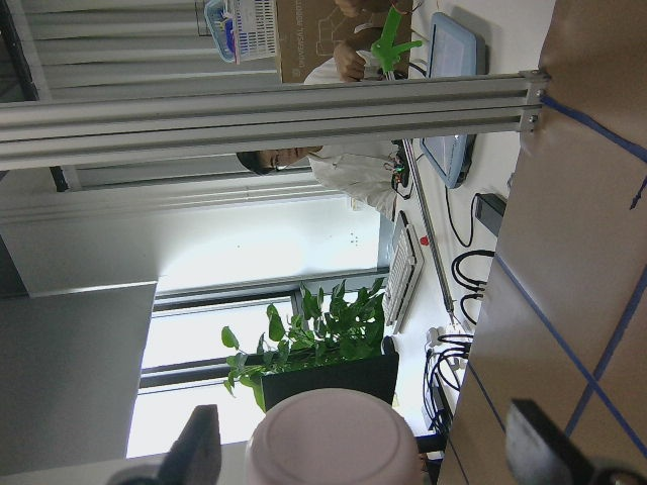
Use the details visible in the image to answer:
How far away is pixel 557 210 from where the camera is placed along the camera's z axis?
54.2 centimetres

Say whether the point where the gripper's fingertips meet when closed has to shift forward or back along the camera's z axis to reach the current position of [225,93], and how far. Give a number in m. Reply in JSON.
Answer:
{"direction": "forward", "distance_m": 0.324}

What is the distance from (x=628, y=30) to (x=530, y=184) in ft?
0.68

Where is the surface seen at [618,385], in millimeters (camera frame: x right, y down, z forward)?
(297, 146, 476)

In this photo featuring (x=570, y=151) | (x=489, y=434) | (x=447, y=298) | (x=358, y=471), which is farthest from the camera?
(x=447, y=298)

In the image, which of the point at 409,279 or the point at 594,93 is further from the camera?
the point at 409,279

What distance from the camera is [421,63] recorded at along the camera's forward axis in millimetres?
1121

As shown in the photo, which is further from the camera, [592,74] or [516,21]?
[516,21]

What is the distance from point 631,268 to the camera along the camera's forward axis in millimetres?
443

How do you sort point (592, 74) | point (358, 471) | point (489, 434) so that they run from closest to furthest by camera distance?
point (358, 471) → point (592, 74) → point (489, 434)

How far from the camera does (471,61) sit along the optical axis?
0.80 m

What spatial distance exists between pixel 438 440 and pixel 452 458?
0.20 meters

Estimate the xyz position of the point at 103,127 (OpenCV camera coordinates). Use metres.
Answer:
(-0.221, -0.114, 0.468)

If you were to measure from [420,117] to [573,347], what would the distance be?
0.32 meters

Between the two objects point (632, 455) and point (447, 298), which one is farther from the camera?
point (447, 298)

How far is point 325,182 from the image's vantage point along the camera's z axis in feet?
5.83

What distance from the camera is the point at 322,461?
5.84 inches

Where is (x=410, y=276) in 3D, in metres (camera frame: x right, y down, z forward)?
(0.235, 0.093, 1.297)

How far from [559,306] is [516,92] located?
0.26 meters

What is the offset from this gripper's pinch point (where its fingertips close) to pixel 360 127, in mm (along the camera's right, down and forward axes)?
(27, -185, 361)

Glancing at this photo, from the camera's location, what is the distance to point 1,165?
46.8cm

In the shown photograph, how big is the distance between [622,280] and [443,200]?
629 mm

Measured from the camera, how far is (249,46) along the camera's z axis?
2513mm

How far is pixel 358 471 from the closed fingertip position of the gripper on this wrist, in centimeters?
2.0

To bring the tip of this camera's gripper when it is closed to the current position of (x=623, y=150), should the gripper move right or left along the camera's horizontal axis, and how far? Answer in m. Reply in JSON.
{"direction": "right", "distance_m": 0.265}

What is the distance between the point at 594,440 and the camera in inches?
20.41

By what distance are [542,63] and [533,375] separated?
396 mm
